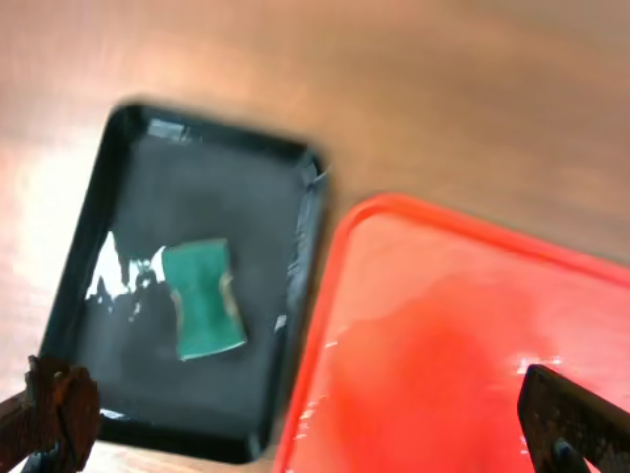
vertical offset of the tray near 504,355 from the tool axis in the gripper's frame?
Down 20.7 cm.
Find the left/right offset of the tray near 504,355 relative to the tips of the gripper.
Right 18.7 cm.
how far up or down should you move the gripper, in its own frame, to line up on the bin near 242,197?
Down 6.6 cm.
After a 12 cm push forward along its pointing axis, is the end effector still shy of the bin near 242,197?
Yes.
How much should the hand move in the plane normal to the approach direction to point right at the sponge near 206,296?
Left 8.5 cm / down 12.8 cm.
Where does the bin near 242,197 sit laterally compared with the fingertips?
Left 6.1 cm.
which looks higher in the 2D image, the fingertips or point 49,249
Point 49,249.
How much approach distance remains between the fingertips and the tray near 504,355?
Approximately 24.4 cm.
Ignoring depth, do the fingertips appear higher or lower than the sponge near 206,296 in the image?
Lower.
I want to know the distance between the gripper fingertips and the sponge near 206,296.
Approximately 27.4 cm.
